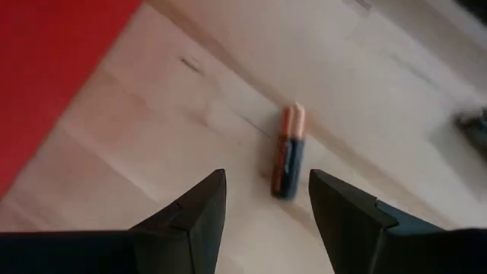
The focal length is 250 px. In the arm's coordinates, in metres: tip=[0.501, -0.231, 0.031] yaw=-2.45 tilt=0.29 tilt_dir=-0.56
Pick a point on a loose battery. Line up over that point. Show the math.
Loose battery: at (288, 152)
Going straight down, the gripper lands at: (273, 170)
Gap right in the picture ~ 0.008 m
Gap up in the picture ~ 0.009 m
Picture right, in the arm's axes = (cos(yaw), sin(yaw)) = (cos(-2.45), sin(-2.45)) = (-0.770, -0.638)
Picture up, in the arm's axes = (-sin(yaw), cos(yaw)) = (0.638, -0.770)
Move = gap right * picture right + gap up * picture up = 0.008 * (-0.770, -0.638) + 0.009 * (0.638, -0.770) = (0.000, -0.012) m
Goal = tip + move = (0.501, -0.231) + (0.000, -0.012) = (0.501, -0.243) m
Length of the move = sqrt(0.000**2 + (-0.012)**2) = 0.012 m
Lined up before the move (within 0.02 m)? 0.012 < 0.02, so yes
